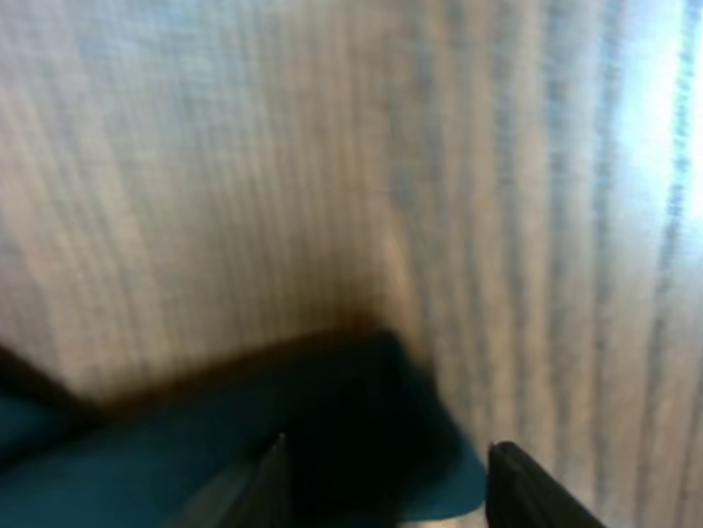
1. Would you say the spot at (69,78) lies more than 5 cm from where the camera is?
yes
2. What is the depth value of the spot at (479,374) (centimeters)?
around 11 cm
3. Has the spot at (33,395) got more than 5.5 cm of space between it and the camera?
yes
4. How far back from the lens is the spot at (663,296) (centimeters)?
around 9 cm
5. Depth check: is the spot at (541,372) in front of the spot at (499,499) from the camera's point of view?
no
